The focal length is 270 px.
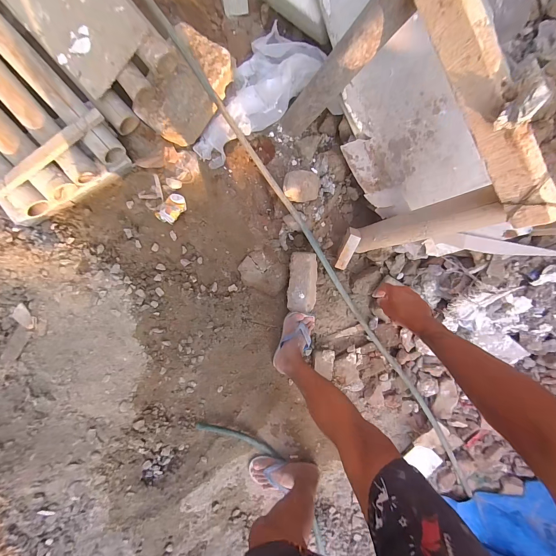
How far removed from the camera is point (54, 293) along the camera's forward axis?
0.90 metres

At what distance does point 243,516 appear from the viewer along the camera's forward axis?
3.249ft

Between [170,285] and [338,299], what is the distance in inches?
23.59

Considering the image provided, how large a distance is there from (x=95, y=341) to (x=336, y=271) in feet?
2.78

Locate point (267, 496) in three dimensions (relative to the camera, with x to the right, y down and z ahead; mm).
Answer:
(-38, 808, 1000)

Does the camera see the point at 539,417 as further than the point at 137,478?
No

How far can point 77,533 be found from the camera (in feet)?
2.73

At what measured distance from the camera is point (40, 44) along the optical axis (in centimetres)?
81.3

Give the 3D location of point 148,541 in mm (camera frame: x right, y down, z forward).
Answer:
(-421, 858, 879)

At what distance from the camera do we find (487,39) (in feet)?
1.29

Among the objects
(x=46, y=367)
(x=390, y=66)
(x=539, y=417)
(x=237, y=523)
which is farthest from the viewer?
(x=237, y=523)

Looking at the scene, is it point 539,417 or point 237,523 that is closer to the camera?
point 539,417

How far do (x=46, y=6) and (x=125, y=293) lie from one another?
861 millimetres

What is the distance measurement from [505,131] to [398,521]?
0.63 meters

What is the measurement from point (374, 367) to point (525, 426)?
0.74m

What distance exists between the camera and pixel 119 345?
89.9 cm

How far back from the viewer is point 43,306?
0.90 meters

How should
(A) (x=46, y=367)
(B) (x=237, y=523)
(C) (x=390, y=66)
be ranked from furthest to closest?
(B) (x=237, y=523)
(A) (x=46, y=367)
(C) (x=390, y=66)

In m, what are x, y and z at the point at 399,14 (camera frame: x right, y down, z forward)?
(0.227, -0.495, 0.507)

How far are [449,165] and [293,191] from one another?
44.1 centimetres

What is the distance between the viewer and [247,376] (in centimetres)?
97.4

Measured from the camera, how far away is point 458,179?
2.455 feet

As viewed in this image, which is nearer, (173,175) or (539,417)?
(539,417)
